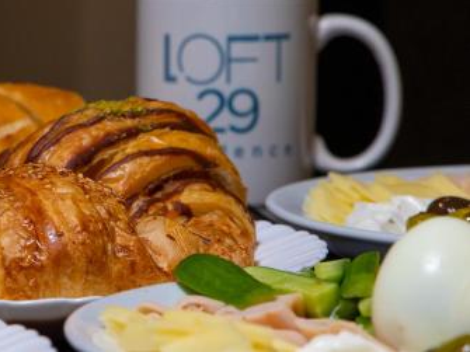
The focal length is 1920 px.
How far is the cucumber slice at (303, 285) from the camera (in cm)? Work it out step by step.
Edges: (245, 268), (339, 296)
Physical span ≈ 3.2 cm
Span in pixels = √((339 − 245)² + (296 − 268)²) = 98 px
Depth = focal length × physical span ÷ span in pixels = 1920 × 3.2 ÷ 98 = 62.7 cm
